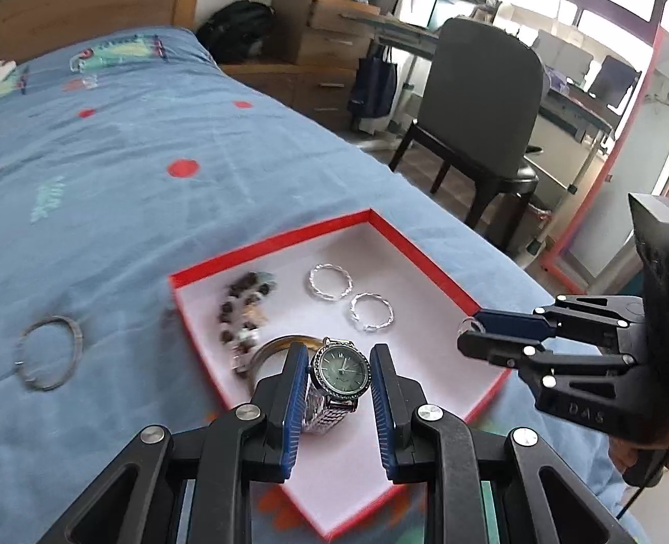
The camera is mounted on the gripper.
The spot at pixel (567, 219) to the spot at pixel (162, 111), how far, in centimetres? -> 160.9cm
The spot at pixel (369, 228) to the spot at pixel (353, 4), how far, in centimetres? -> 158.7cm
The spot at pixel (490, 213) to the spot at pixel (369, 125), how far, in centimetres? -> 91.7cm
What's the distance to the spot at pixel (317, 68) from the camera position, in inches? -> 56.0in
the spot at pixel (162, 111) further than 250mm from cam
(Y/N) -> Y
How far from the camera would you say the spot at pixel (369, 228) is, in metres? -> 0.320m
